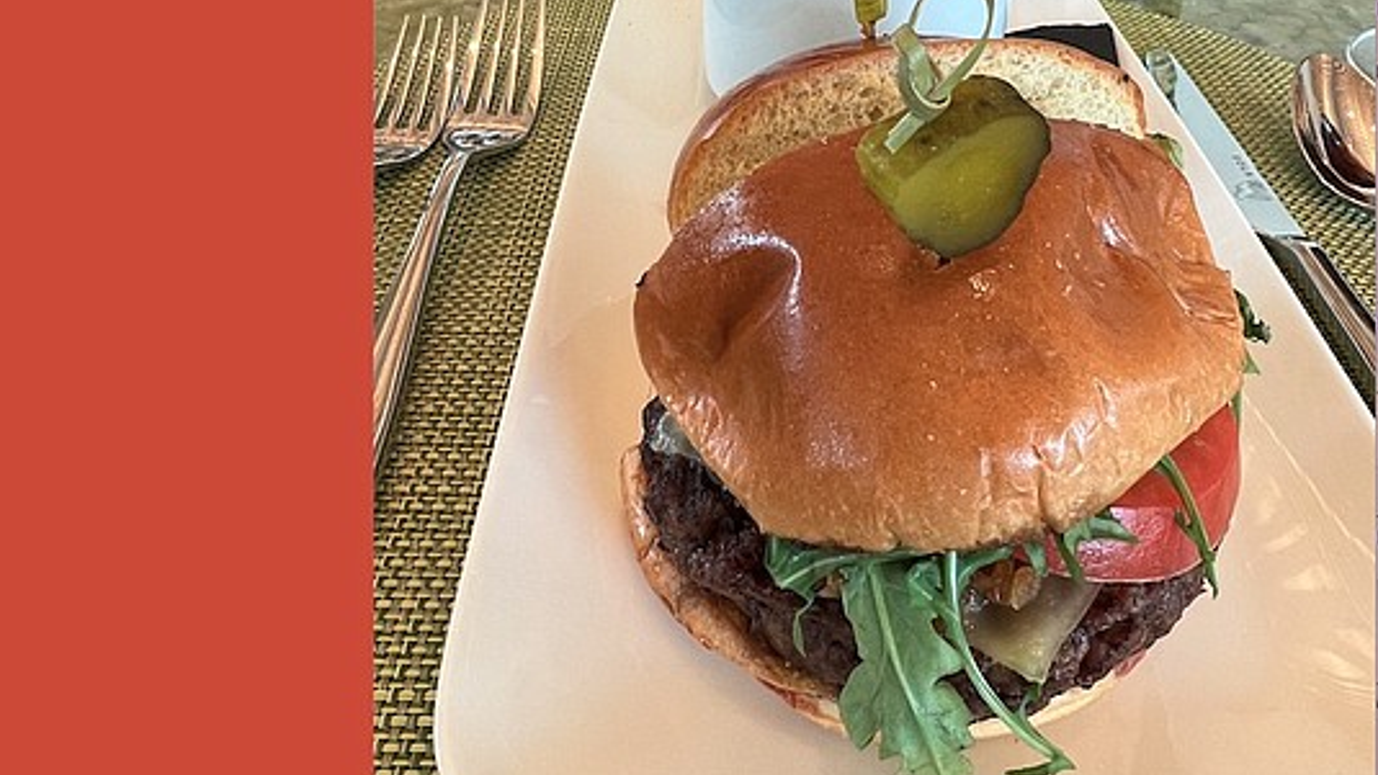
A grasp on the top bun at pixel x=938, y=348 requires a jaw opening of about 9.6 centimetres.
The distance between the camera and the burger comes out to 21.8 centimetres.
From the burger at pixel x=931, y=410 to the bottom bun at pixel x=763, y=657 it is 6.2 centimetres.
